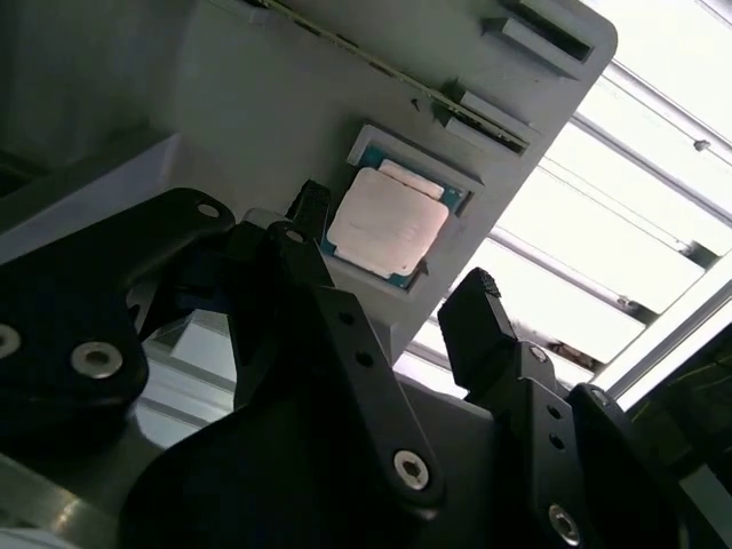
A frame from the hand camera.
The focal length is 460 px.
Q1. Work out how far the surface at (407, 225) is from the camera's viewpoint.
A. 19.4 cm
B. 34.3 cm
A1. A. 19.4 cm

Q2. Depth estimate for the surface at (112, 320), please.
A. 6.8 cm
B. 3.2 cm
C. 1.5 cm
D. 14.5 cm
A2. A. 6.8 cm

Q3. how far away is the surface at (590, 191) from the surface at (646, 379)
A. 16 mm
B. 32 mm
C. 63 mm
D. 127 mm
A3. D. 127 mm

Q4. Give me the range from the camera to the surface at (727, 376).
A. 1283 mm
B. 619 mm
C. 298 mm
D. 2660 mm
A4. A. 1283 mm

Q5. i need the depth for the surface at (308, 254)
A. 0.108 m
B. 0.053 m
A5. A. 0.108 m

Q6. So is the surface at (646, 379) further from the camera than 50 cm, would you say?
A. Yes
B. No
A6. B. No

